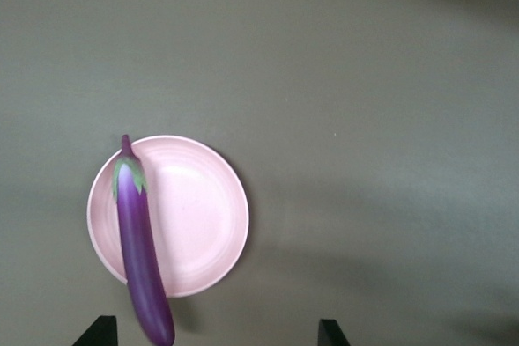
1. To tow the purple eggplant closer to the centre of the photo, which side of it should the rope be tied to, right or left?
right
2. For someone standing behind the camera and looking the same way, is the purple eggplant to their right or left?
left
